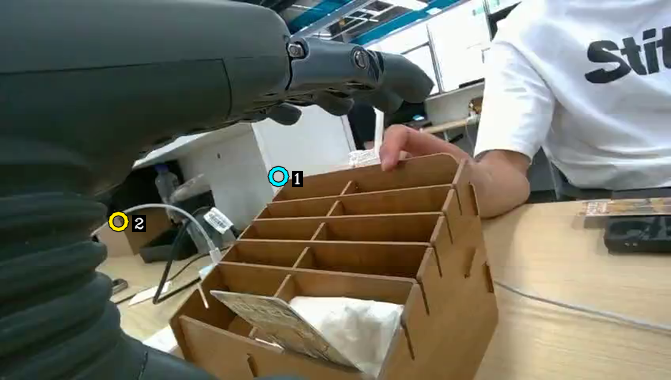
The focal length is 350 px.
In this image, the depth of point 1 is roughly 22.0 inches.
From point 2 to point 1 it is 27.4 inches.
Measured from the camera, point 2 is 38.9 inches away.
